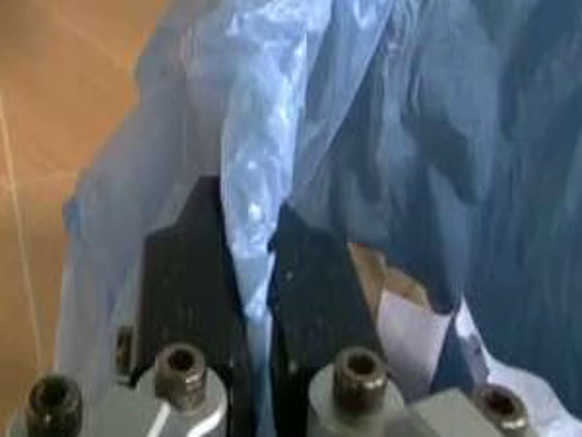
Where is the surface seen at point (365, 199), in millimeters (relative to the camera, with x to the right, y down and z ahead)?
(27, -5, 246)

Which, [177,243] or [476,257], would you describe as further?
[476,257]

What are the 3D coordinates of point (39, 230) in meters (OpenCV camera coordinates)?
(-0.199, 0.007, 0.474)

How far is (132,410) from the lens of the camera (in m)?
0.079

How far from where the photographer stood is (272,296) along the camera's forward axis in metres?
0.108

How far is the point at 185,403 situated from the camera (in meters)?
0.088

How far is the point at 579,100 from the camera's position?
228mm

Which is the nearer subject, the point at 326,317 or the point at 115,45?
the point at 326,317

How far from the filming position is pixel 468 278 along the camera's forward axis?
0.918 ft

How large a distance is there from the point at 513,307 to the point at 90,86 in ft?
1.319

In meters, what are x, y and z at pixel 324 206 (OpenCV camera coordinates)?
(0.012, -0.003, 0.240)

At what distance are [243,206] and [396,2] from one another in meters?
0.100

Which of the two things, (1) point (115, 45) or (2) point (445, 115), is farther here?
(1) point (115, 45)

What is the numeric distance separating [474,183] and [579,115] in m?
0.038

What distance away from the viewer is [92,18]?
1.925 feet

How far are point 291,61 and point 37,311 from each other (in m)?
0.385

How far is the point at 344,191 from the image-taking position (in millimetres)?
239

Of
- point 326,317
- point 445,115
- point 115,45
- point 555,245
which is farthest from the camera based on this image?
point 115,45

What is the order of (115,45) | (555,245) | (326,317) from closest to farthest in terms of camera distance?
(326,317)
(555,245)
(115,45)

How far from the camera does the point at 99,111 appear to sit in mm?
544

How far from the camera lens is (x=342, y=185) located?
0.237 metres

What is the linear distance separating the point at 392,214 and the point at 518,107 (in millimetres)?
53

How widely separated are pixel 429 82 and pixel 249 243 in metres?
0.128
